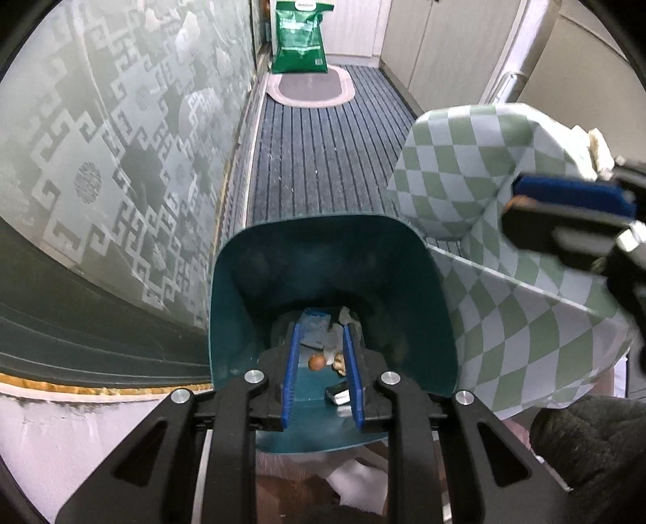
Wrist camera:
Behind pixel (464, 337), at a greater camera distance, sits pixel (260, 317), by 17.5 cm.
When pixel (379, 421) and pixel (284, 238) are compared by camera distance, the farther is pixel (284, 238).
In this image, the depth of pixel (194, 242) is roughly 30.4 cm.
Comparing pixel (374, 369) with pixel (294, 283), the nearer to the camera is pixel (374, 369).
The 3D distance between pixel (374, 369) and pixel (260, 317) comes to 32.6 cm.
